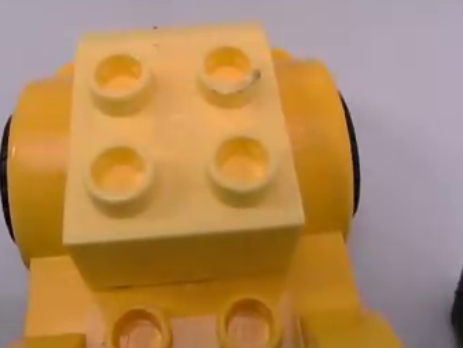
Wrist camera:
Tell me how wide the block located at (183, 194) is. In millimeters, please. 31
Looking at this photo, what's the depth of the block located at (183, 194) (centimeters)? 7.3
